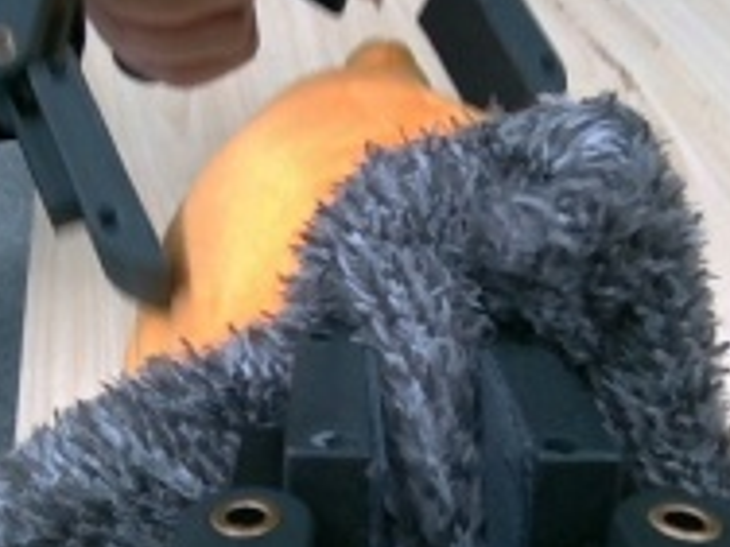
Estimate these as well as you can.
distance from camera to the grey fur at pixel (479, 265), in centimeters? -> 9.6 cm from the camera.
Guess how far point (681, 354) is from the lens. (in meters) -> That's 0.095 m.
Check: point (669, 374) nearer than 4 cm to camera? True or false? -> False.
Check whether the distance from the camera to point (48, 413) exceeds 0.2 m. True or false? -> True.
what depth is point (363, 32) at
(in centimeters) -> I'd say 43.4 cm.
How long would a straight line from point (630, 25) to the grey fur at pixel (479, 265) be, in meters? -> About 0.353 m.
